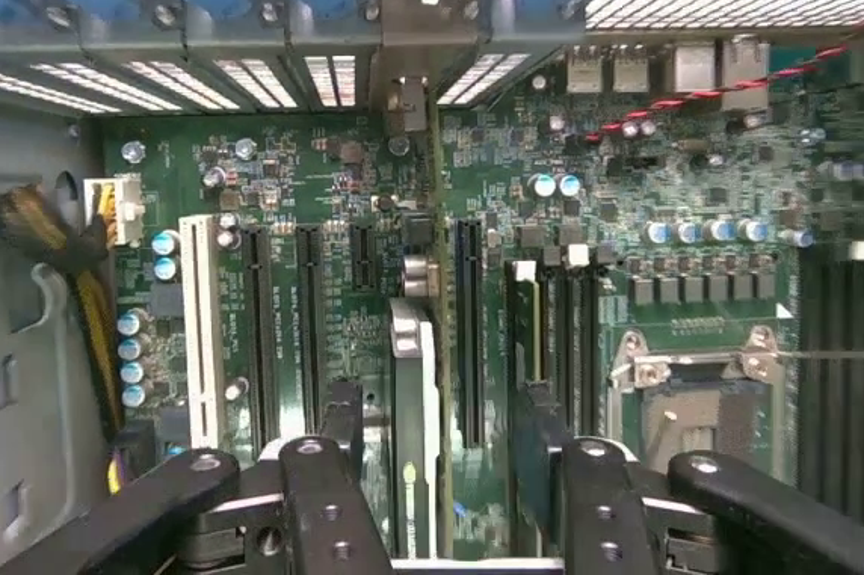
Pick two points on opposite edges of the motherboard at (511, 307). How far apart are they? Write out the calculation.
True size ≈ 27.3 cm
Endpoints: (121, 337), (799, 285)
Apparent size = √((799 - 121)² + (337 - 285)²) = 680 px
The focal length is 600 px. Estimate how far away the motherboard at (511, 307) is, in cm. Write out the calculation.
Depth = focal length × true size / apparent size = 600 × 27.3 / 680 = 24.1 cm
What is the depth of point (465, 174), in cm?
23.4
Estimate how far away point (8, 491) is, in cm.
16.8
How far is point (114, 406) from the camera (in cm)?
22.3
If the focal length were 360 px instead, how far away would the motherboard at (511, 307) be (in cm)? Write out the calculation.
Depth = focal length × true size / apparent size = 360 × 27.3 / 680 = 14.5 cm
